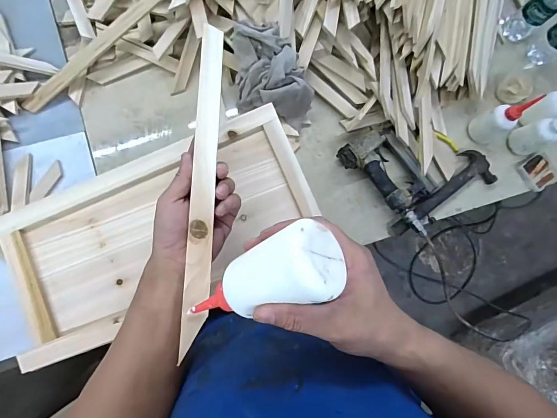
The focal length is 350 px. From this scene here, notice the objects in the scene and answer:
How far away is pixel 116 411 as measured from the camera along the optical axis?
0.33 m

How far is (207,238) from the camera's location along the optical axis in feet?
1.27

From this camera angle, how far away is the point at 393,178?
0.77 metres

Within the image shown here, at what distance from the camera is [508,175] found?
787 mm

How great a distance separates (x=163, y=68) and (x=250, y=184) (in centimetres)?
39.6

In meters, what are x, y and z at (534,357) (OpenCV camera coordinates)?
(0.775, 0.451, 1.052)

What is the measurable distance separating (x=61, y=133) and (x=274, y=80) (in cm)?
45.5

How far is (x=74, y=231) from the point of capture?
0.49m

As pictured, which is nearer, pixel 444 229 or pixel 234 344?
pixel 234 344

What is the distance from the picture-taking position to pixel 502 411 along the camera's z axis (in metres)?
0.31

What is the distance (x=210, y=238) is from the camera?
388mm

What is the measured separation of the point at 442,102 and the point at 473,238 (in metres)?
0.87

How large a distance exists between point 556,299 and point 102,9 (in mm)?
1693

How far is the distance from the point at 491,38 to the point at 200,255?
31.82 inches

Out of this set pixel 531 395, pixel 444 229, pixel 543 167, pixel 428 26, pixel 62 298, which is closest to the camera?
pixel 531 395

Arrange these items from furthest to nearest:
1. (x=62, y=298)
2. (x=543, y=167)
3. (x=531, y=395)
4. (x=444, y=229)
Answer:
(x=444, y=229) → (x=543, y=167) → (x=62, y=298) → (x=531, y=395)

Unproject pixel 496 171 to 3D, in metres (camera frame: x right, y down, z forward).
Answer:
(0.496, -0.085, 0.788)

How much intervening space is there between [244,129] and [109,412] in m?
0.39

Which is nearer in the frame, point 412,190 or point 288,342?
point 288,342

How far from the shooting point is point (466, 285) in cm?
140.4

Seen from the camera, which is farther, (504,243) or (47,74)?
(504,243)

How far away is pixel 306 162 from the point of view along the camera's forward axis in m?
0.76

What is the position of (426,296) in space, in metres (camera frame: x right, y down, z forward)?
(0.592, 0.352, 1.389)
